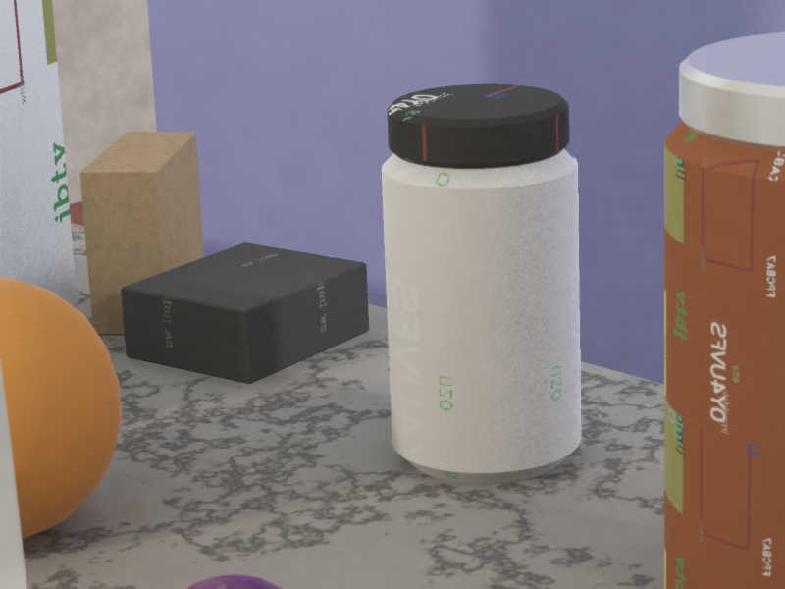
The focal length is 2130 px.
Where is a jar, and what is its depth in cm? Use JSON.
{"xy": [482, 282], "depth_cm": 63.2}
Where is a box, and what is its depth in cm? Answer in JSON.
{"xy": [138, 216], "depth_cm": 80.0}
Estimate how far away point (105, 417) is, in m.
0.612
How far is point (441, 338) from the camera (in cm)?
64.0
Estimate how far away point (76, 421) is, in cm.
59.9
